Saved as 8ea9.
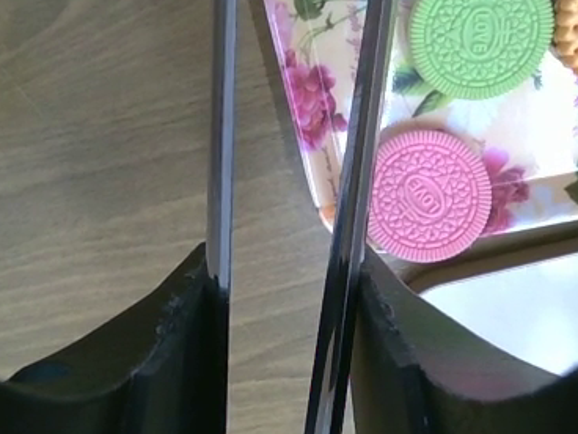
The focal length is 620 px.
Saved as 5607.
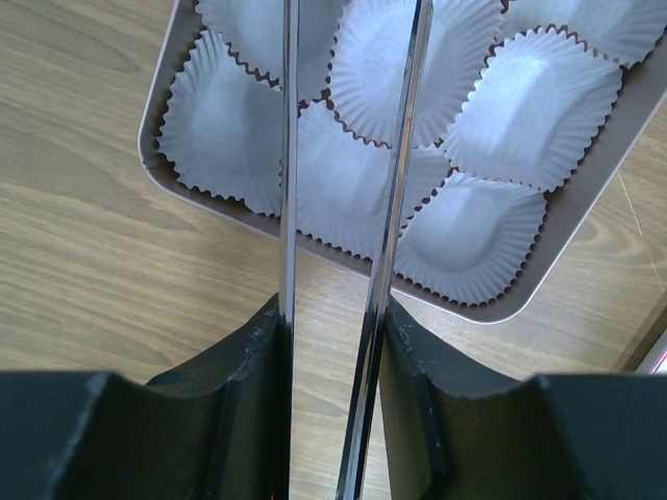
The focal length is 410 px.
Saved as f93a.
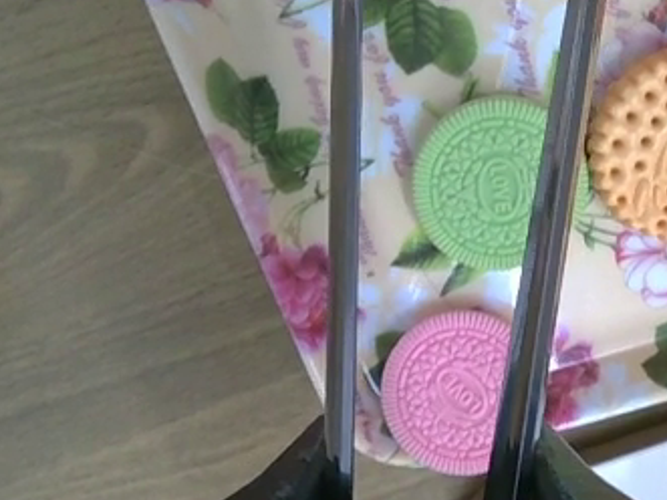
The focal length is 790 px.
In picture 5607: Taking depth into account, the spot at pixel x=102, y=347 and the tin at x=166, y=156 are 15.1 centimeters apart.
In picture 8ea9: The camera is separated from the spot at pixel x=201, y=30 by 20.1 centimeters.
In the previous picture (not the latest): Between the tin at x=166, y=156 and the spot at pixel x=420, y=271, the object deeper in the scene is the spot at pixel x=420, y=271.
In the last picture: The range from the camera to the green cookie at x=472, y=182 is 19.6 centimeters.
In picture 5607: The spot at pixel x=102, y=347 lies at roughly 26.1 centimeters from the camera.
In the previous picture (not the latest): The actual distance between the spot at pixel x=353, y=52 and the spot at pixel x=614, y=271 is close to 19.6 centimeters.
